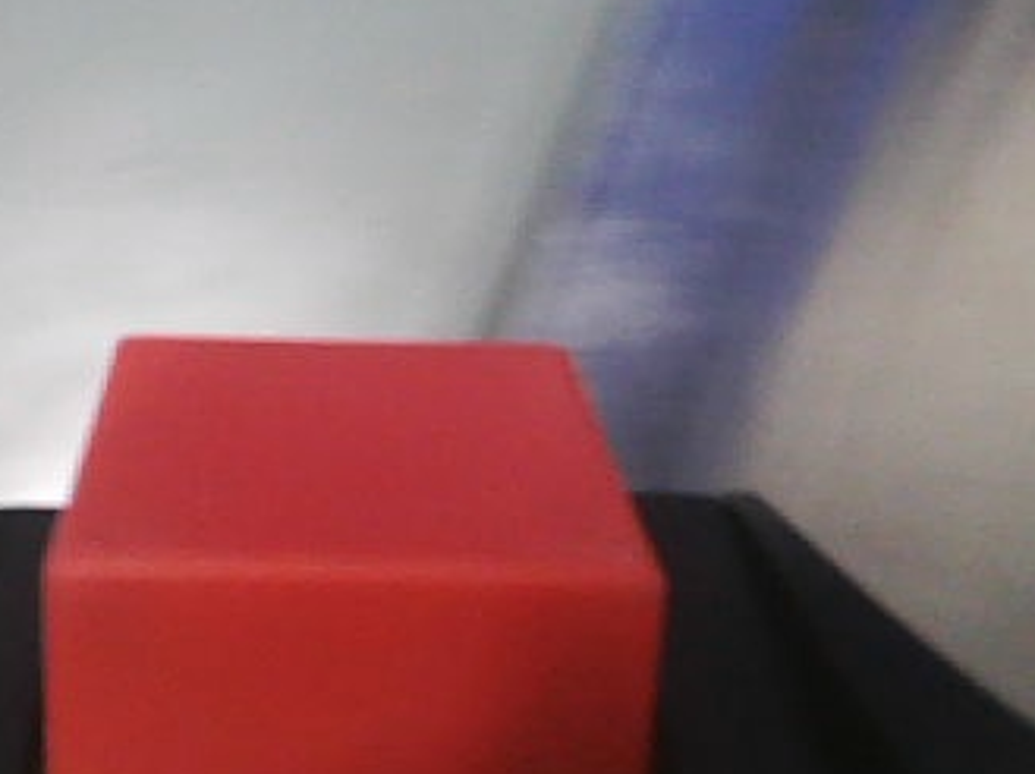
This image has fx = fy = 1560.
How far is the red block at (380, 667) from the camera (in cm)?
8.2
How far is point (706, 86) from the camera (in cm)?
26.6
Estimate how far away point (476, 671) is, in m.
0.083
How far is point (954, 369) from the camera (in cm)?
25.1
